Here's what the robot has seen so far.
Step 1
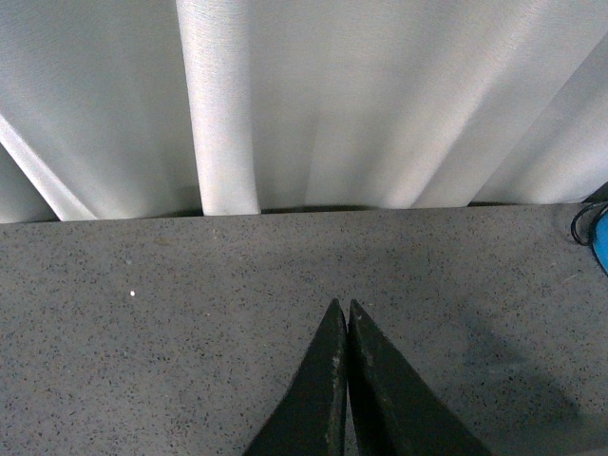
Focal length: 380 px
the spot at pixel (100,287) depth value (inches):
12.5
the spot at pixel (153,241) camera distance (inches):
13.6
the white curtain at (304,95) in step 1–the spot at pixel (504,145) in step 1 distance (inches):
7.3
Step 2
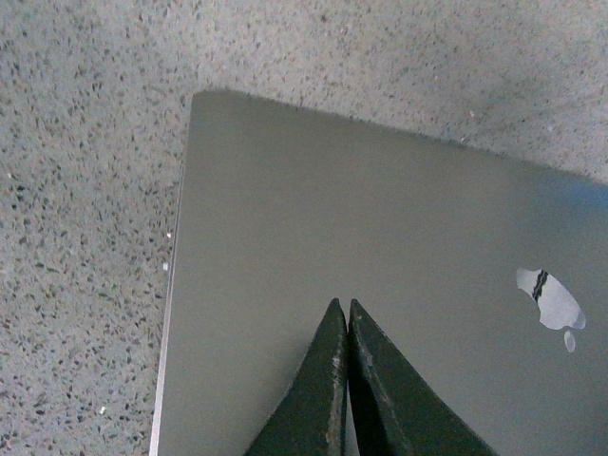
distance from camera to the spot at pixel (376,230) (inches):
7.6
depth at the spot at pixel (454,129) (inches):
9.3
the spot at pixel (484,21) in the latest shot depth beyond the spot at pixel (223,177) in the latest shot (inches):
3.2
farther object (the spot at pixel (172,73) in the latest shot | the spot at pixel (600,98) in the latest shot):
spot at pixel (600,98) in the latest shot
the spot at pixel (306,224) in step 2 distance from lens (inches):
7.0
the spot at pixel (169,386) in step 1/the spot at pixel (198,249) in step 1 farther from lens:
spot at pixel (198,249) in step 1
